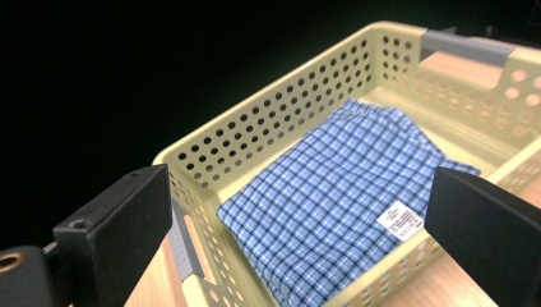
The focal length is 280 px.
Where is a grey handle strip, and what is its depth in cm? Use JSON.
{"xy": [466, 44], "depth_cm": 24.3}
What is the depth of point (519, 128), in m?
0.24
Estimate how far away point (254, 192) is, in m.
0.26
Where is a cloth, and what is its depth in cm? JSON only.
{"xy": [347, 192], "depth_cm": 23.6}
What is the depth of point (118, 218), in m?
0.06
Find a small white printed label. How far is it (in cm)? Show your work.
Location: (401, 219)
Endpoints: (390, 233), (410, 209)
Size in pixels = sqrt((410 - 390)^2 + (233 - 209)^2) = 31 px
Physical size ≈ 2.5 cm
Depth = focal length * physical size / size in pixels = 280 * 2.5 / 31 = 22.6 cm
